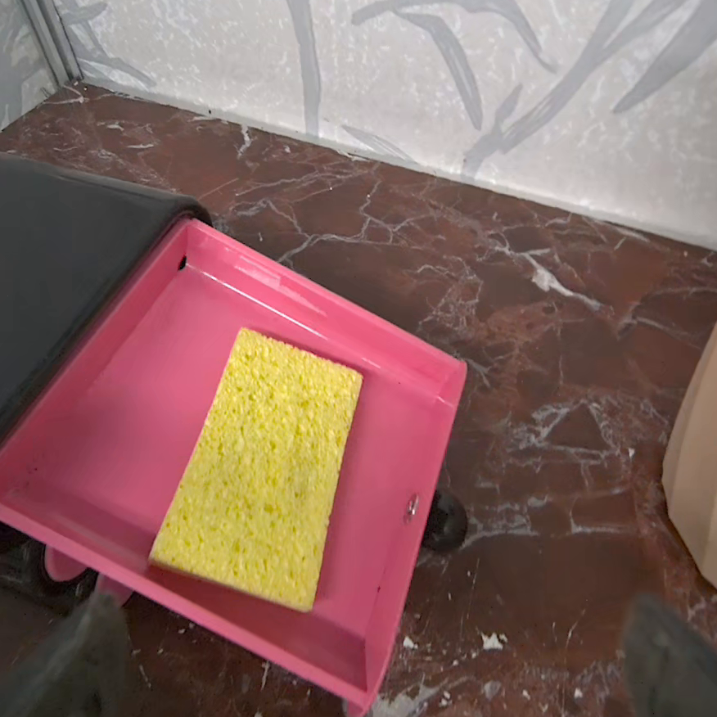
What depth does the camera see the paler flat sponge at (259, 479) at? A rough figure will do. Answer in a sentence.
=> I'd say 28 centimeters.
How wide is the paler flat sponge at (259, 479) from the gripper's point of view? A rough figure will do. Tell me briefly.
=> 7 centimeters
